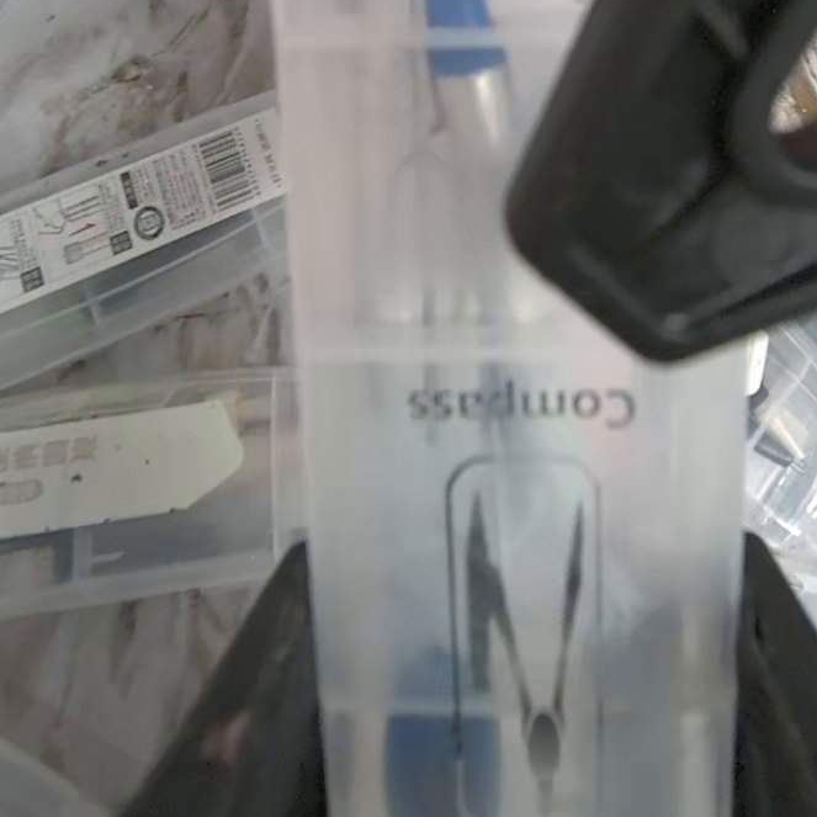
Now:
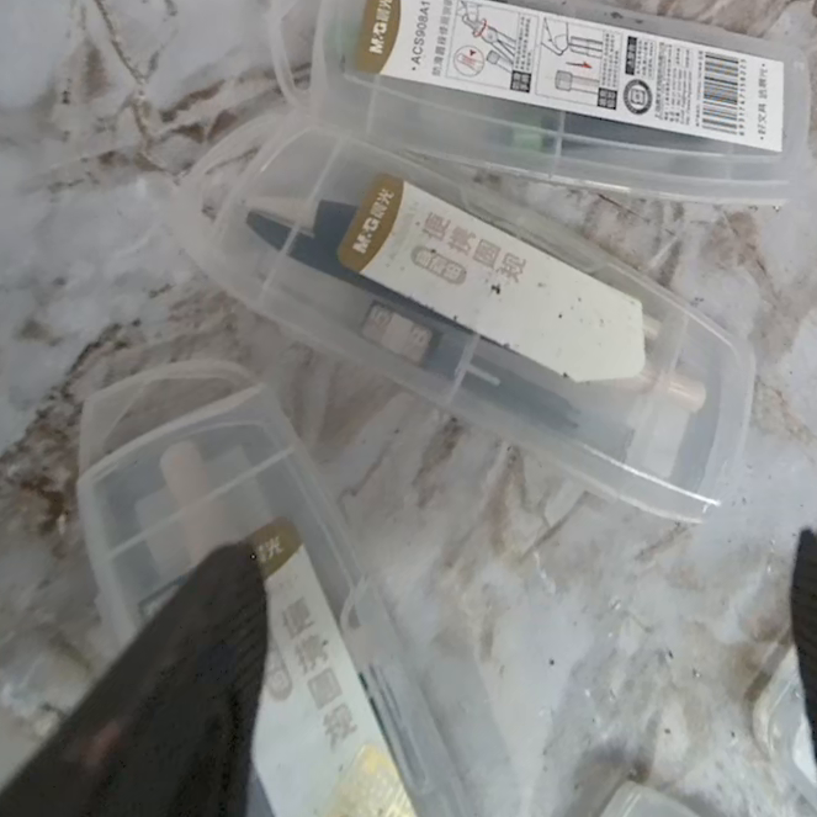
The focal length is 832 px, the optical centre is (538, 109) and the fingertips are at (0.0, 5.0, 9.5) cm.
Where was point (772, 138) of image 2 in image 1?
[286, 181]
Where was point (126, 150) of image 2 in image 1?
out of view
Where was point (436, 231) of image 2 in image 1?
out of view
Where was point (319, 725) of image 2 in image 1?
out of view
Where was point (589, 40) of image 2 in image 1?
[85, 200]
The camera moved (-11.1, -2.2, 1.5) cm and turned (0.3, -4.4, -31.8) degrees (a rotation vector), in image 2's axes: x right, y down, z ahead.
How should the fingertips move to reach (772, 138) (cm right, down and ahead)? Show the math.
Same point in image 1: (286, 181)
Lens distortion: small
Corrected for the turn = (286, 181) rotated by (-0.3, 4.4, 31.8) degrees = (350, 60)
Disparity in x = 350 − 772 = -422 px
Pixels from centre = 350 − 538 = -188 px
Depth = (focal length × move right − pixels from centre × move ahead) ÷ disparity = (832 × (-11.1) − (-188) × 1.5) ÷ (-422) = (-9235.2 − (-282)) ÷ (-422) = -8953.2 ÷ (-422) = 21.2 cm
Right of the camera = (x − centre x) × depth ÷ focal length = (772 − 538) × 21.2 ÷ 832 = 6.0 cm
Down from the camera = (y − centre y) × depth ÷ focal length = (138 − 109) × 21.2 ÷ 832 = 0.7 cm
Offset = (right, down, depth) − fingertips = (6.0, 0.7, 21.2) − (0.0, 5.0, 9.5) = (6.0, -4.3, 11.7) cm
Between the fingers? no
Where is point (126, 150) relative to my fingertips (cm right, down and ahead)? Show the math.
Same point in image 1: out of view, so can't triangulate
Estimated depth ≈ 20.1 cm
Right of the camera = (x − centre x) × depth ÷ focal length = (126 − 538) × 20.1 ÷ 832 = -10.0 cm
Down from the camera = (y − centre y) × depth ÷ focal length = (150 − 109) × 20.1 ÷ 832 = 1.0 cm
Offset = (right, down, depth) − fingertips = (-10.0, 1.0, 20.1) − (0.0, 5.0, 9.5) = (-10.0, -4.0, 10.6) cm
Between the fingers? no
